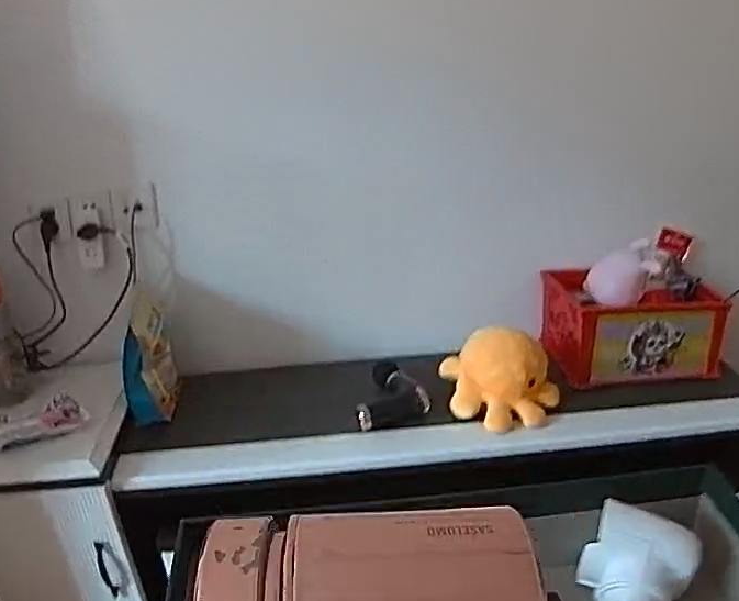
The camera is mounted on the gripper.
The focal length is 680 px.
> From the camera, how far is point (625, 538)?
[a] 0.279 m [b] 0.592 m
a
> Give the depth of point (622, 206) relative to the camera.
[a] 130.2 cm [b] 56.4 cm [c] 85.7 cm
a
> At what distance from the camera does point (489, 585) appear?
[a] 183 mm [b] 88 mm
b
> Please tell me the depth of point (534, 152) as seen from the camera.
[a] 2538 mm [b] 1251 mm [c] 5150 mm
b
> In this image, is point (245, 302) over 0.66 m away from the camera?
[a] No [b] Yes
b
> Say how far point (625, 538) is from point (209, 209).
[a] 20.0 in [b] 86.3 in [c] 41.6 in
c
